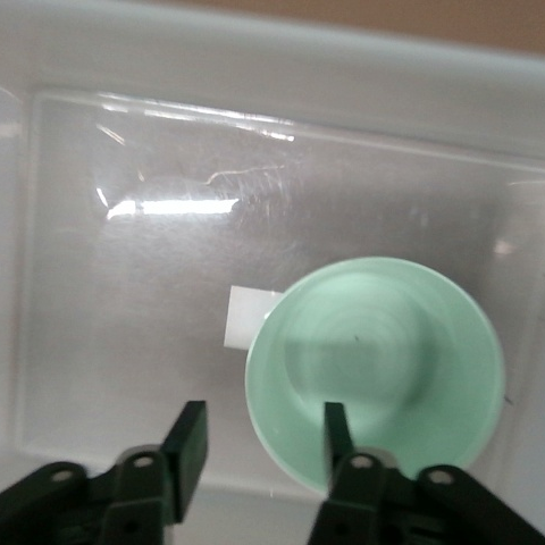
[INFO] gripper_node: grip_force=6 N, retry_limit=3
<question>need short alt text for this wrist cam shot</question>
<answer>Gripper above a mint green bowl in a clear plastic bin</answer>
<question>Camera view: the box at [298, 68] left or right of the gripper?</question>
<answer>right</answer>
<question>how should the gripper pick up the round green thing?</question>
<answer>Pinch it gently by the rim</answer>
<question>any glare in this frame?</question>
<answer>Yes, there are bright reflections on the shiny plastic toward the upper left.</answer>
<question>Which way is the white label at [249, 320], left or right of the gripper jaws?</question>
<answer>left</answer>
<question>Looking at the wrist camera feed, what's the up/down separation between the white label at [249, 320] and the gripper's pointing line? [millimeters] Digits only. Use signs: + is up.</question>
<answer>30</answer>
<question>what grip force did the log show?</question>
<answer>6 N</answer>
